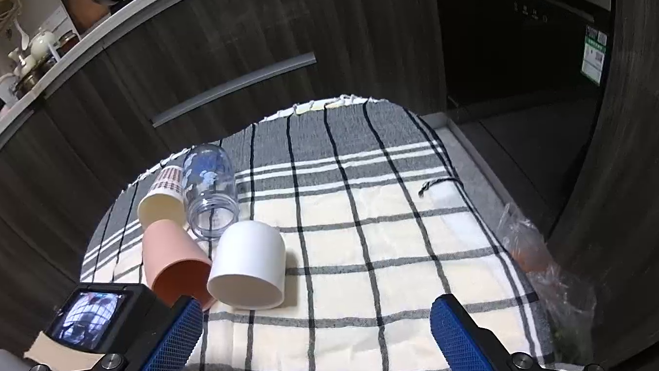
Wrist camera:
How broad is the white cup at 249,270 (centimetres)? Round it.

Best guess: 6 cm.

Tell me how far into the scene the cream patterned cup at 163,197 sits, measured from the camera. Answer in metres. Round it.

Looks like 0.33 m.

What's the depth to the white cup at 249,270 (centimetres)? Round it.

I'd estimate 22 cm.

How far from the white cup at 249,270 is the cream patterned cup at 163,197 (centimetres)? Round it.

Close to 18 cm.

